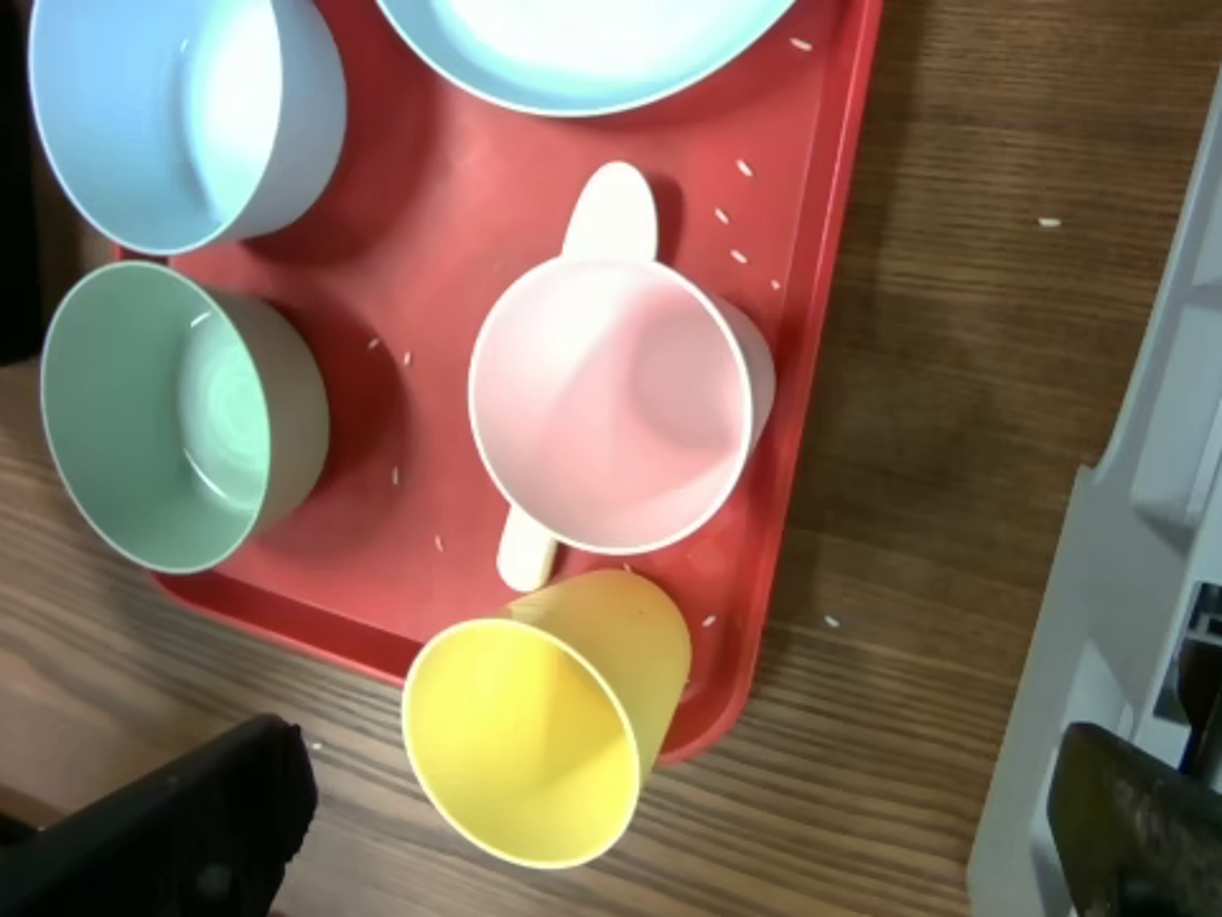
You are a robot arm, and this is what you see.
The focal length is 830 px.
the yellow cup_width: 3.0 in
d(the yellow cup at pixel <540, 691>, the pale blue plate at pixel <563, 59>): 8.5 in
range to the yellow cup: 11.5 in
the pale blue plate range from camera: 10.9 in
